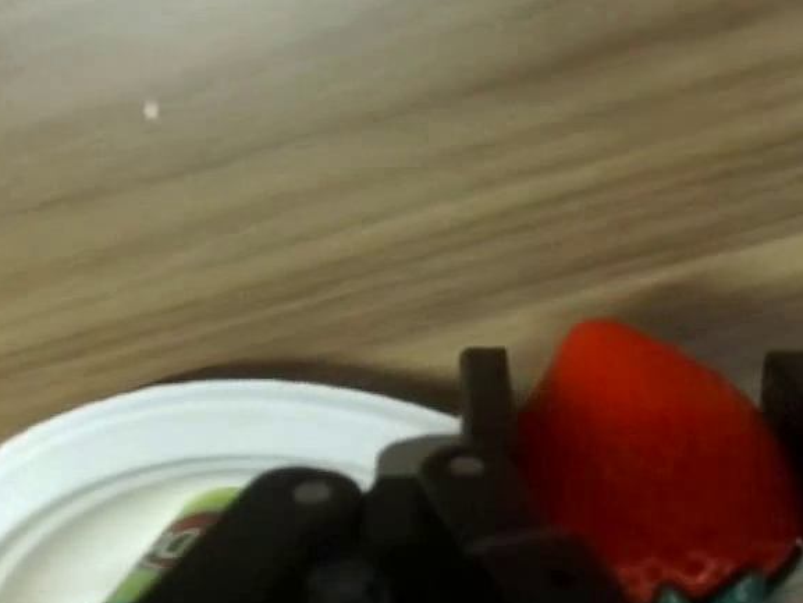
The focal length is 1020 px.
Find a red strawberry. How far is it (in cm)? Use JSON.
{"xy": [653, 463], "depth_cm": 14.7}
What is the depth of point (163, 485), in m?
0.220
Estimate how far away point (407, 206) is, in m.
0.197
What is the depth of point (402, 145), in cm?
19.3
